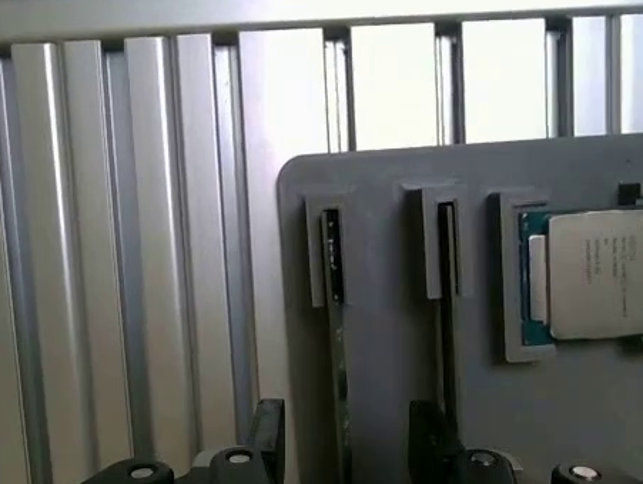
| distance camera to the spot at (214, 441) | 20.7 cm |
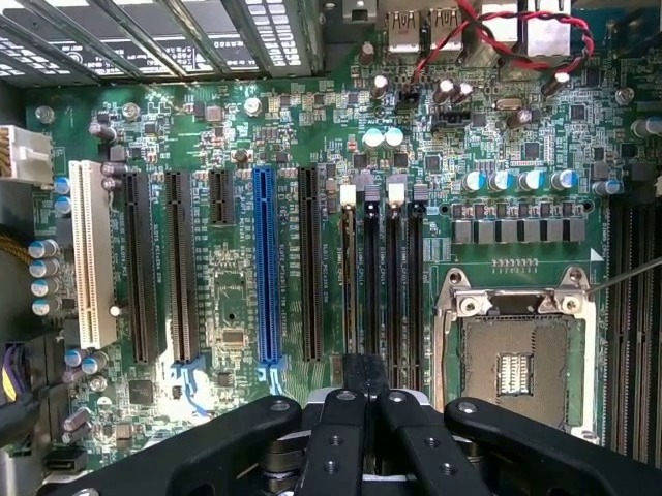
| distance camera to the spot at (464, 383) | 19.6 cm |
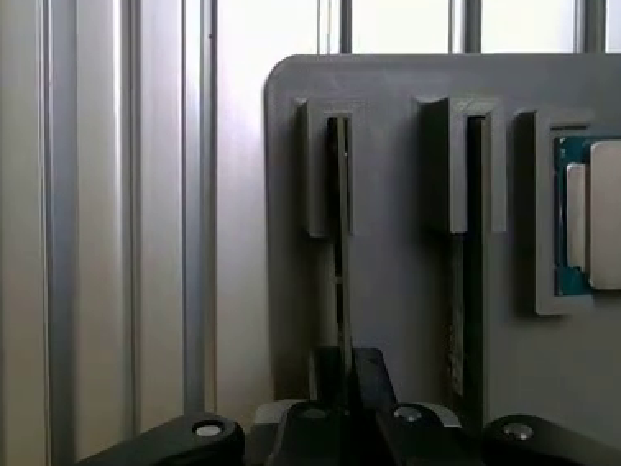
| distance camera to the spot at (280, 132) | 18.4 cm |
